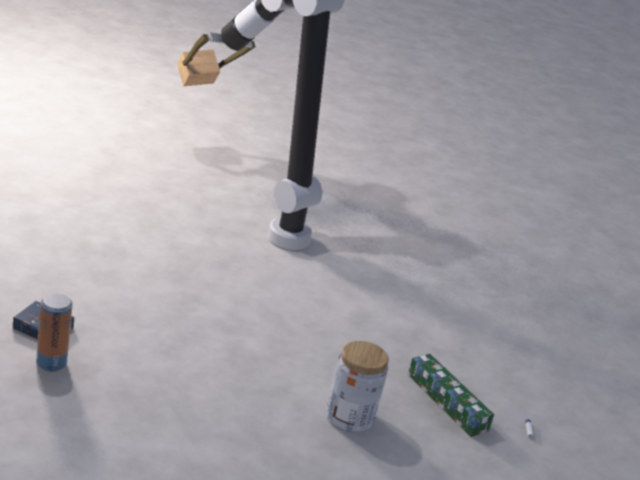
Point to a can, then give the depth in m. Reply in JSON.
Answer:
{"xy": [54, 332], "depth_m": 1.929}

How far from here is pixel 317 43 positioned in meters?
2.299

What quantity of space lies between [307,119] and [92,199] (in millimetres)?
526

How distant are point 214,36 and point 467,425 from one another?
103.7cm

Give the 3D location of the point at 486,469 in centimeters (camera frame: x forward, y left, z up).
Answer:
(196.7, -28.8, -39.8)

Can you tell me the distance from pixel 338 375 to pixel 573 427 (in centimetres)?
48.7

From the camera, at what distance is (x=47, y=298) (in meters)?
1.928

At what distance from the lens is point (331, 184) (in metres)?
2.798

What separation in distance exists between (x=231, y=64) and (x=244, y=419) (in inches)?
63.91

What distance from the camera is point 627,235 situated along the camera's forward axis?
2862 mm

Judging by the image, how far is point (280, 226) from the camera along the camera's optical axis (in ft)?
8.175

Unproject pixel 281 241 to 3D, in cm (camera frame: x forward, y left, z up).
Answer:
(247.4, 8.4, -0.3)

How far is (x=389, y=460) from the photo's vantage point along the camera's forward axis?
1.940m

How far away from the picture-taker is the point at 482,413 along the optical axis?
2.034 m

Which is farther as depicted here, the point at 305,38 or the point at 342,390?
the point at 305,38

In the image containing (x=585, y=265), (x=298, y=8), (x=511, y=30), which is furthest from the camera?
(x=511, y=30)

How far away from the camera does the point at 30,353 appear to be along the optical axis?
200.7 centimetres

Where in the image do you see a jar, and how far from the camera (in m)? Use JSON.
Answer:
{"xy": [357, 386], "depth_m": 1.931}

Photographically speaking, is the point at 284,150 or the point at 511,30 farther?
the point at 511,30
